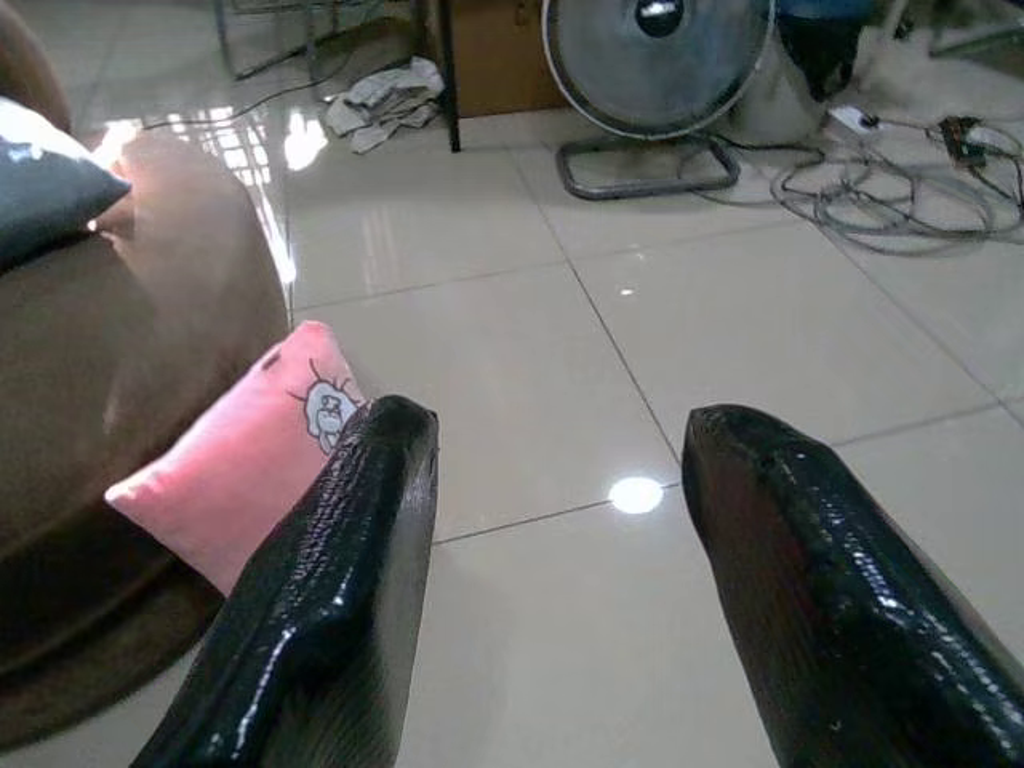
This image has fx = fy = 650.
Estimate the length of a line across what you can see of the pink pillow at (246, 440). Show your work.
True span ≈ 25.3 cm
Edge pixels: (165, 545), (330, 333)
Span in the image = √((330 - 165)² + (545 - 333)²) = 269 px
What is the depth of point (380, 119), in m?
1.613
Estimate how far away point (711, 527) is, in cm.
9.5
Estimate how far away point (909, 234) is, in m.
1.294
